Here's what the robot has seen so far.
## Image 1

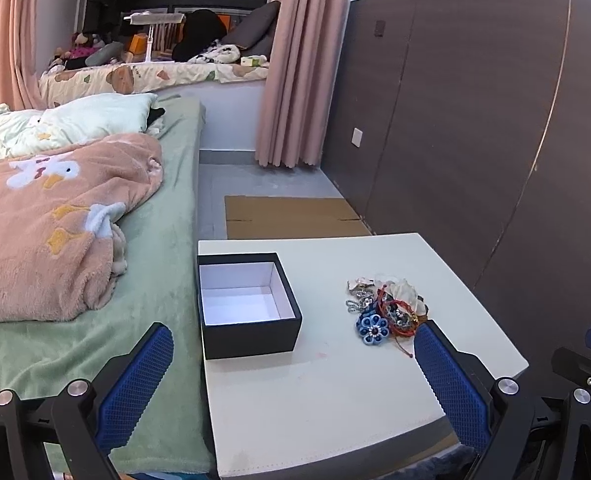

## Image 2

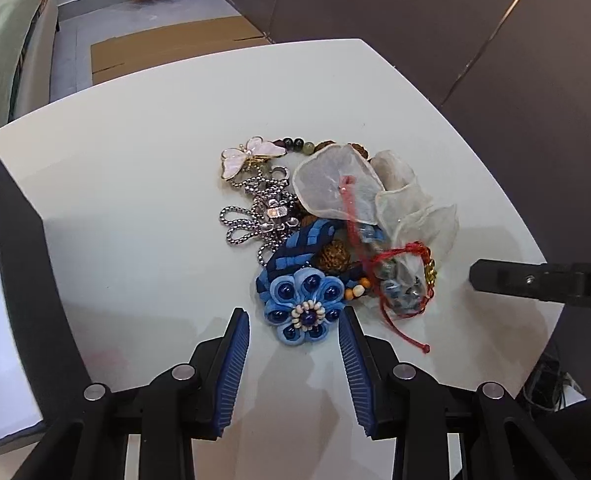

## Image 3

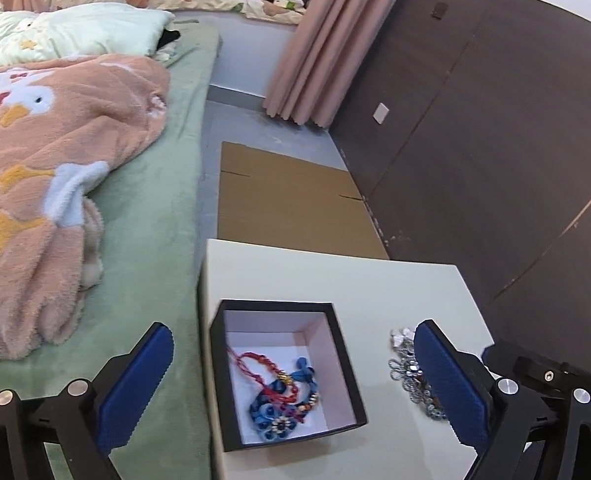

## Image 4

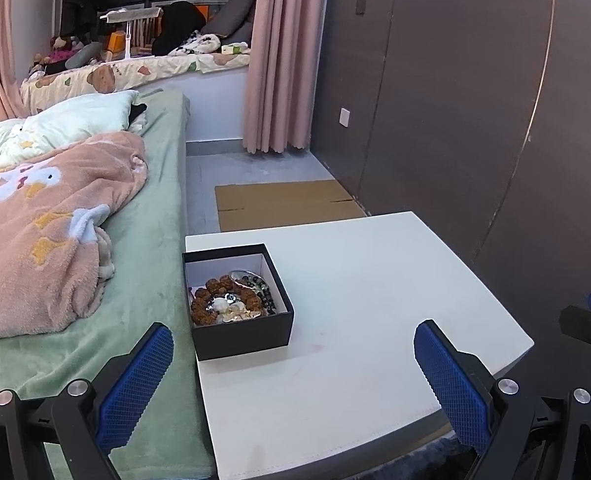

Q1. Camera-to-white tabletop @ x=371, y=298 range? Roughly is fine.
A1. 405 millimeters

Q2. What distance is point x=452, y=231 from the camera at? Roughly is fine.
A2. 925 millimeters

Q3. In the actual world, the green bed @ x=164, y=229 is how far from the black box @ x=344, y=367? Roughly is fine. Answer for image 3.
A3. 248 millimeters

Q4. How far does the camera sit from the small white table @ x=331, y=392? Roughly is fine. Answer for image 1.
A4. 303 millimeters

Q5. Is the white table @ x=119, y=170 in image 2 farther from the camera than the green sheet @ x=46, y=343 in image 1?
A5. no

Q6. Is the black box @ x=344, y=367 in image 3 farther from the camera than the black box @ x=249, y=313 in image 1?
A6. no

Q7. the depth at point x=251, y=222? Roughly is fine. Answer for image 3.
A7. 1067 millimeters

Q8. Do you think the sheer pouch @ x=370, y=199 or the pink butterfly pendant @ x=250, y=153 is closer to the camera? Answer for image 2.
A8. the sheer pouch

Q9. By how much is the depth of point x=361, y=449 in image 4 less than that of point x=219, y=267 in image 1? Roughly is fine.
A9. 131 millimeters

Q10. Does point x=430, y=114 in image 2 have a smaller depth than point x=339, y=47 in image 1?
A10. yes

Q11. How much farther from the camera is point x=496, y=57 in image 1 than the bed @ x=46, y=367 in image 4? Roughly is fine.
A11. 421 millimeters

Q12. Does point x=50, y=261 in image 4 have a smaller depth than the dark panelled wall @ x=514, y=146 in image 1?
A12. yes

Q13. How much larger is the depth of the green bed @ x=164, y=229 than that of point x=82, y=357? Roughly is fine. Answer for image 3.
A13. 134 millimeters

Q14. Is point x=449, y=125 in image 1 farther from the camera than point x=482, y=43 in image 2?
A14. yes

